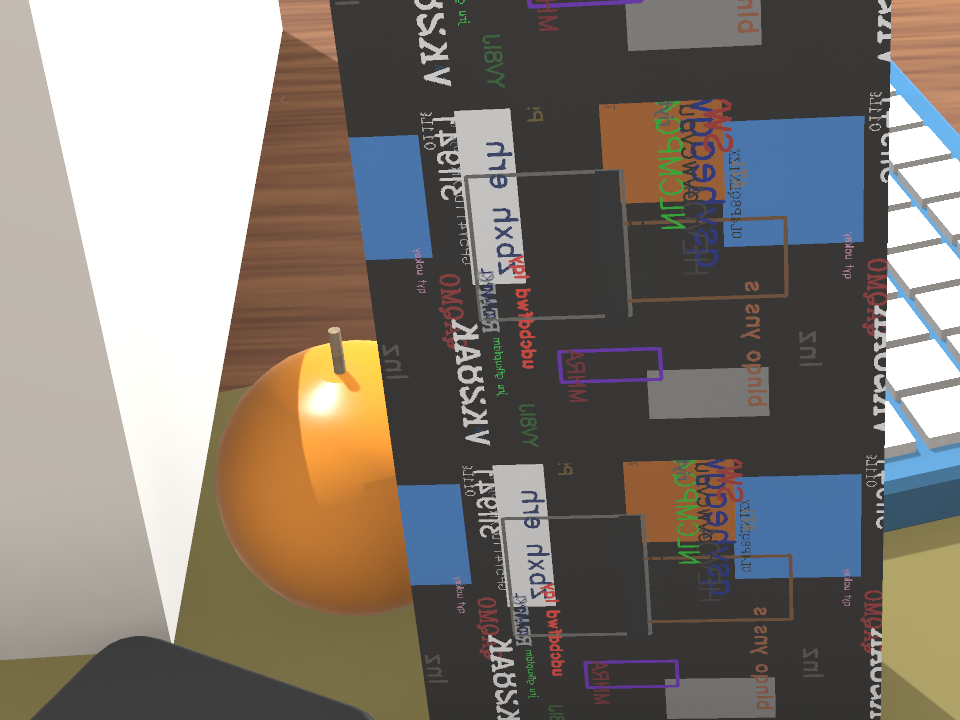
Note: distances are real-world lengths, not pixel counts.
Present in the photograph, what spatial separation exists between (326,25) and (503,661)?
35.4 cm

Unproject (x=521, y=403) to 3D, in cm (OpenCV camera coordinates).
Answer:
(0.7, 0.7, 38.1)

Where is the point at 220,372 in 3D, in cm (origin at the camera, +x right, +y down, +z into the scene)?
(-6.5, 0.3, 56.0)

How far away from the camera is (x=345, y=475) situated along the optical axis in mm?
445

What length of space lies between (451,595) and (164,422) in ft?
0.343

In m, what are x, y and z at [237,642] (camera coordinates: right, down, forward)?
(-0.052, 0.060, 0.476)

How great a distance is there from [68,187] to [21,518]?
0.080m

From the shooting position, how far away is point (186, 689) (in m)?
0.453

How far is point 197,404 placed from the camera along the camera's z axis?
525mm

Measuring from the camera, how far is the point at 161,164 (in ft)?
1.648

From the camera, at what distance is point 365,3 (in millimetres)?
341

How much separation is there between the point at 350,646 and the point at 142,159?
0.373 ft

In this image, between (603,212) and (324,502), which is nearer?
(603,212)

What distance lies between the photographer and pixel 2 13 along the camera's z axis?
393 mm

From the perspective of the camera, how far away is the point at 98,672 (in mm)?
459

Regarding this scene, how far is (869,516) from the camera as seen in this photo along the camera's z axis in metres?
0.389

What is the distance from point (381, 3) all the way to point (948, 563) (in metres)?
0.203

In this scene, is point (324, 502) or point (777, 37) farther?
point (324, 502)

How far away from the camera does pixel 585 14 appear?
339mm

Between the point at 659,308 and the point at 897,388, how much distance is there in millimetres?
149

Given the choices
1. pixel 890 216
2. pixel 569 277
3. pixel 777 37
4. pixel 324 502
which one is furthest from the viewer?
pixel 890 216

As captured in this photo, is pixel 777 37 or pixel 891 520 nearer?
pixel 777 37

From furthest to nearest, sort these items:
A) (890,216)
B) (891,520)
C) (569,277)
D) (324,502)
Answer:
(890,216) > (891,520) > (324,502) > (569,277)
